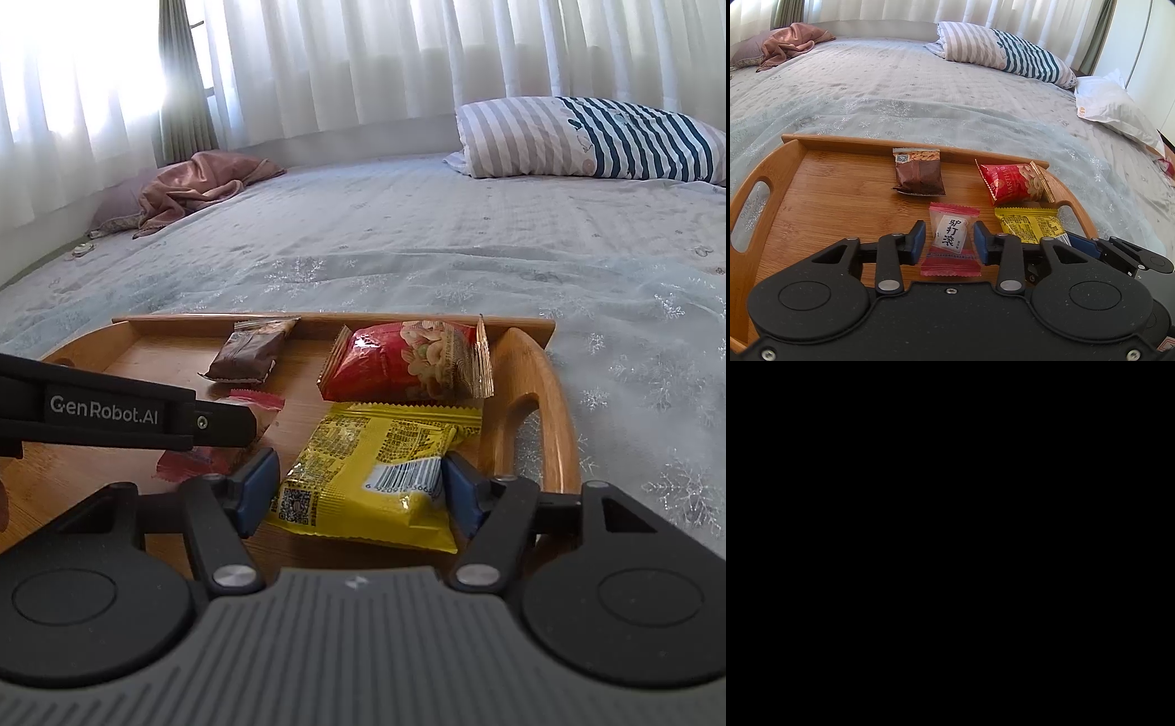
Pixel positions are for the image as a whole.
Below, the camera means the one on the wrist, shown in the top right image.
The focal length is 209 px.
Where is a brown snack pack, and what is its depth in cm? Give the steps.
Location: (919, 173)
Endpoints: (895, 172), (940, 172)
Size in the image = 940 − 895 = 45 px
True size ≈ 4.7 cm
Depth = focal length × true size ÷ size in the image = 209 × 4.7 ÷ 45 = 21.8 cm
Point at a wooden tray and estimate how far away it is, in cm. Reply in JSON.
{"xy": [822, 191], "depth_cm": 18.2}
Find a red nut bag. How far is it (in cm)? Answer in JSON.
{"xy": [1013, 181], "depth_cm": 21.4}
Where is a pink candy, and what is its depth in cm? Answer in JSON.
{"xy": [950, 238], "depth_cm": 15.6}
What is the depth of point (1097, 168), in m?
0.342
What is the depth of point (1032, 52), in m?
1.021
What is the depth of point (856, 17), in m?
0.993
